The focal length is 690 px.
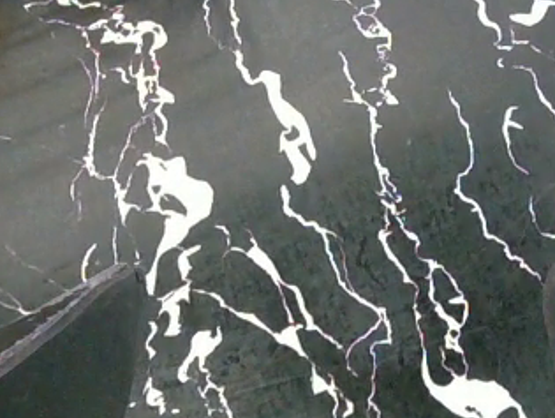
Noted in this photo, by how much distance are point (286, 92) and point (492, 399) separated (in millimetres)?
144

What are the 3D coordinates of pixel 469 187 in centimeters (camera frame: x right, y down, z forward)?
(7.2, -0.8, 25.4)

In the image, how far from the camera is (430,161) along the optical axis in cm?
26.1

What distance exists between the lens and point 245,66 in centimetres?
29.4

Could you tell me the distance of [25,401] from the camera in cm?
10.0

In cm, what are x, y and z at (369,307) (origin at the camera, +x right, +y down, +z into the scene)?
(3.4, 3.6, 25.4)

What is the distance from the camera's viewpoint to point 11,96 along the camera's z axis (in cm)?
32.3

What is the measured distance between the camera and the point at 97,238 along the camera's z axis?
0.959 feet

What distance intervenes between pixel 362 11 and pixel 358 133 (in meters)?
0.06

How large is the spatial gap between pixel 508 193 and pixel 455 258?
1.24 inches

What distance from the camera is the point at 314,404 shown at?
0.822ft

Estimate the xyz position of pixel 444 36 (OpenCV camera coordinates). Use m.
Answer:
(0.068, -0.070, 0.273)

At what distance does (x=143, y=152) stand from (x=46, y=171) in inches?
1.76

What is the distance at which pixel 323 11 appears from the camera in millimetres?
291

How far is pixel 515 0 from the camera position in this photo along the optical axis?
269mm

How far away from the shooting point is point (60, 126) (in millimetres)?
312

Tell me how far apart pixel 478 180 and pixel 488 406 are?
82mm

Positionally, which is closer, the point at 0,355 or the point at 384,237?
the point at 0,355

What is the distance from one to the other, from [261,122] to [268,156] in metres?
0.01

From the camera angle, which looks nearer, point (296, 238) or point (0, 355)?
point (0, 355)
